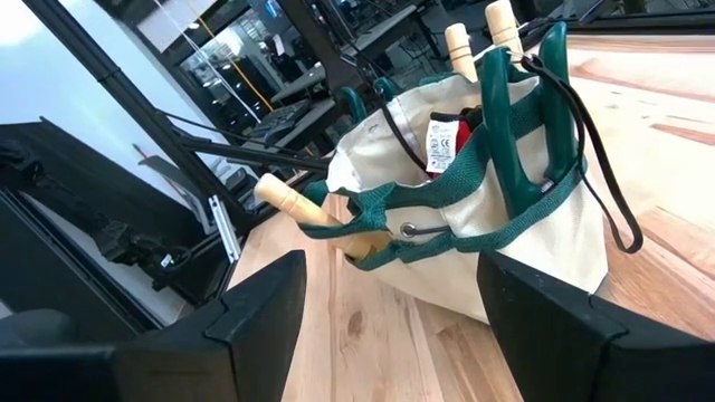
- farther from camera (the spot at x=191, y=340 vs the spot at x=118, y=305): The spot at x=118, y=305.
- distance from the spot at x=85, y=293 to the spot at x=118, y=305: 26 centimeters.
- closer one (the spot at x=540, y=134, the spot at x=91, y=88): The spot at x=540, y=134.
- lens-to-spot at x=245, y=379 distance: 6 centimeters.
- camera depth of the spot at x=85, y=293: 232 centimeters.
- the spot at x=369, y=315 depth value: 35 centimeters.
- Distance (the spot at x=91, y=88, the spot at x=245, y=379): 364 centimeters.
